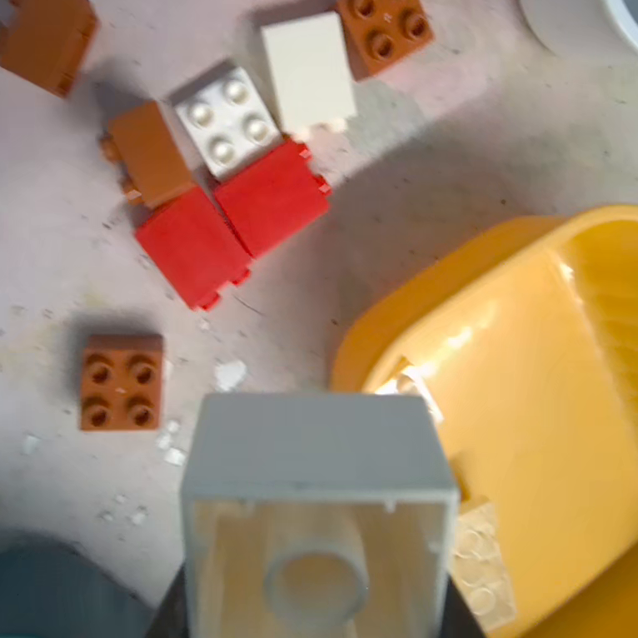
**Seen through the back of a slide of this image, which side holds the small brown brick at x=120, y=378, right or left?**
right

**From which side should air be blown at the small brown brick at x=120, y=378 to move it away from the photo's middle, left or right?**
right

